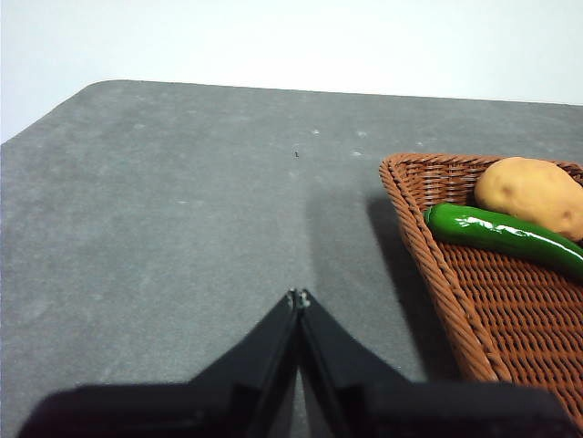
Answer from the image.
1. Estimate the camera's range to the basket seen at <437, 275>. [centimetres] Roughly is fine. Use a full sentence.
Along the camera's viewing axis, the basket seen at <437, 275> is 24 cm out.
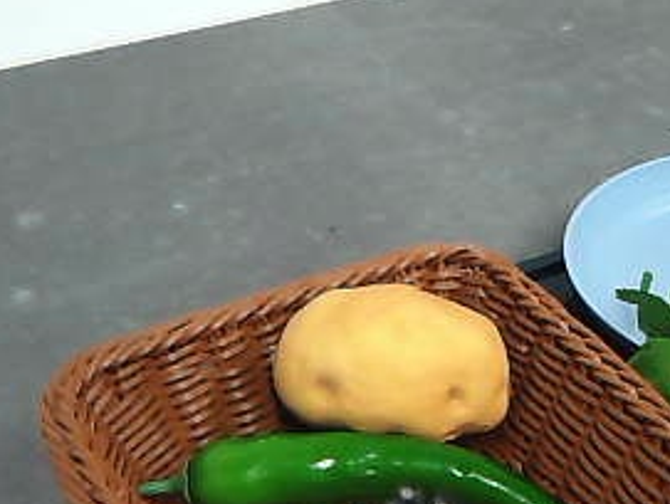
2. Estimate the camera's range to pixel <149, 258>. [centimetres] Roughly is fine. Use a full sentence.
Along the camera's viewing axis, pixel <149, 258> is 59 cm out.
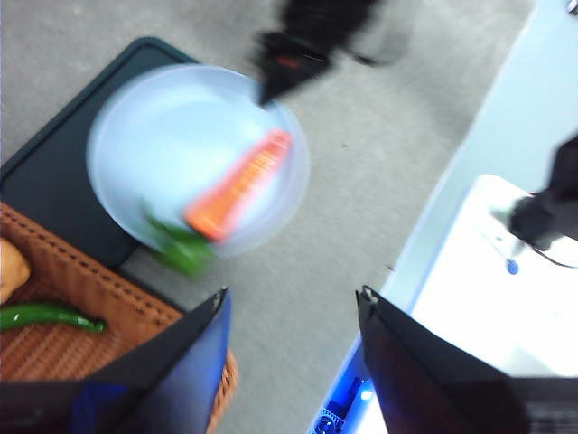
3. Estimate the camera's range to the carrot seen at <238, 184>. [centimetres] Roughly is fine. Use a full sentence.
Along the camera's viewing axis, the carrot seen at <238, 184> is 41 cm out.
